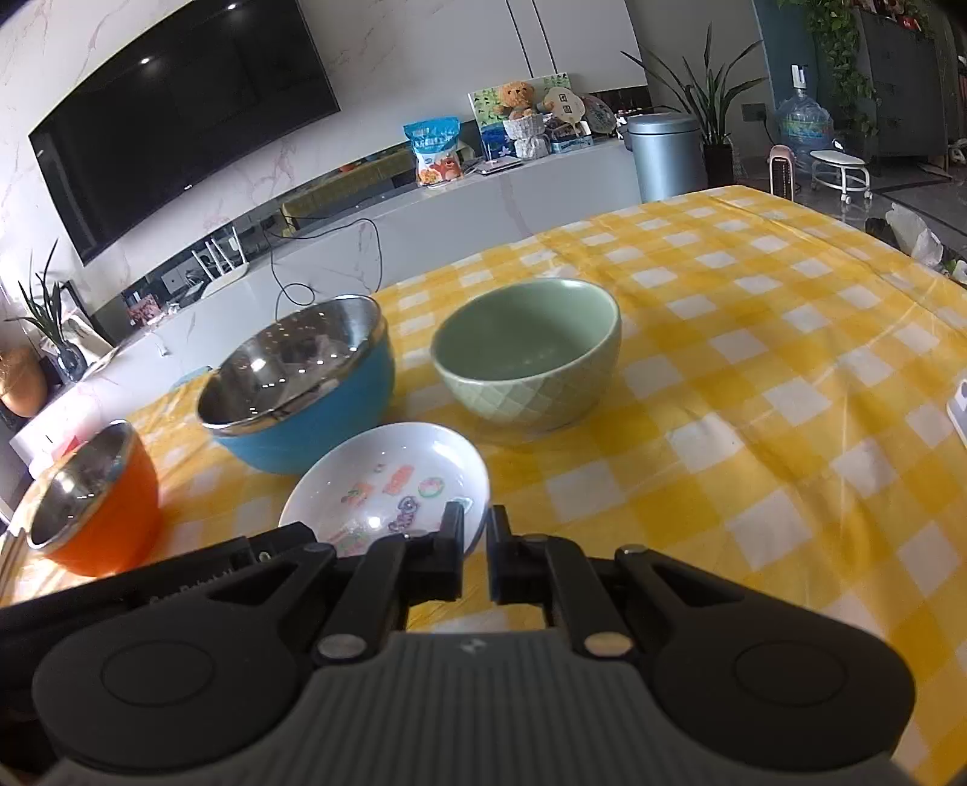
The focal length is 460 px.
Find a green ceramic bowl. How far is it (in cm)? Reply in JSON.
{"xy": [529, 351], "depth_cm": 25.3}
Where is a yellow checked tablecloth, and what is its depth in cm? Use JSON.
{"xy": [756, 363], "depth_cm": 21.6}
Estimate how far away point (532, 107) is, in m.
1.289
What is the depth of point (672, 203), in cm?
43.7
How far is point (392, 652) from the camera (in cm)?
5.4
